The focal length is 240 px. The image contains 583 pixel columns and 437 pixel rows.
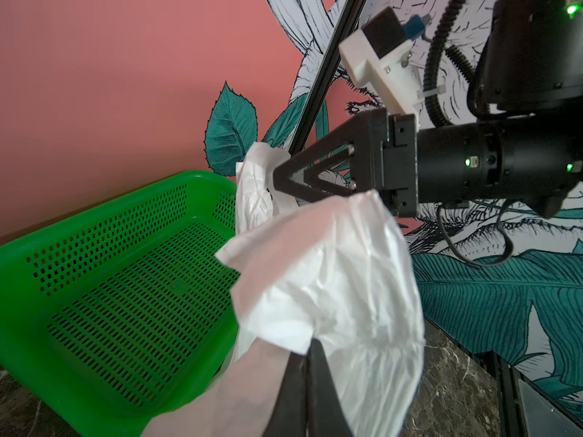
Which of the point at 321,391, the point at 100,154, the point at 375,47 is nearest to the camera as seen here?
the point at 321,391

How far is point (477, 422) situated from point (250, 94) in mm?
758

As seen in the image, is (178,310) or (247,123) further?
(247,123)

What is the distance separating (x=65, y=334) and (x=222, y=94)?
416mm

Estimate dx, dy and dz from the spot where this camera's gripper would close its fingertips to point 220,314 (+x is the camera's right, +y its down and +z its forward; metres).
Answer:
(-0.124, 0.104, 0.330)

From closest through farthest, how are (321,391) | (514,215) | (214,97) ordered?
(321,391)
(214,97)
(514,215)

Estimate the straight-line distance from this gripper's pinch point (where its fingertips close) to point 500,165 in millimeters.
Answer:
167

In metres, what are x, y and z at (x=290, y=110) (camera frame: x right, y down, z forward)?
(0.000, -0.273, 0.652)

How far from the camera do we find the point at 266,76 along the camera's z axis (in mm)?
522

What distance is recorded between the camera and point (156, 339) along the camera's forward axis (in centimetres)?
36.3

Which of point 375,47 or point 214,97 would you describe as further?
point 214,97

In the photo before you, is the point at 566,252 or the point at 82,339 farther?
the point at 566,252

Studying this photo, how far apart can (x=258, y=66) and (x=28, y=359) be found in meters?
0.510

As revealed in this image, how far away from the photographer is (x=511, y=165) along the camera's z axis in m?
0.154

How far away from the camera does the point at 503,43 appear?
0.458 feet

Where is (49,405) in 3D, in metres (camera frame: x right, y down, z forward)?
(-0.201, 0.146, 0.218)

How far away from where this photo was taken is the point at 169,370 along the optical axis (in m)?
0.342

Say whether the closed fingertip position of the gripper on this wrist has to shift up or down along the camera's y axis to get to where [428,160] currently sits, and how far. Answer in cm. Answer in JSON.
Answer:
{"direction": "up", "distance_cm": 8.6}

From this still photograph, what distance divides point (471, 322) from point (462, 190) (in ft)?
2.072

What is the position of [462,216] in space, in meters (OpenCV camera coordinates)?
(0.405, -0.005, 0.560)

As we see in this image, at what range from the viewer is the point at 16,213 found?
12.98 inches

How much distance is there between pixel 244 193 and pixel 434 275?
0.640 m

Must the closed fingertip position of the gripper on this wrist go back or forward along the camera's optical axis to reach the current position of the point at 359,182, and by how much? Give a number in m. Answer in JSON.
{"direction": "forward", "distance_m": 0.058}

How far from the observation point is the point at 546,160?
0.149 m

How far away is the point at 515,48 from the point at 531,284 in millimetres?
603

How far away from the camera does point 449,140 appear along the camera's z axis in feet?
0.540

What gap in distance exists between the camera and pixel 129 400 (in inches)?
12.24
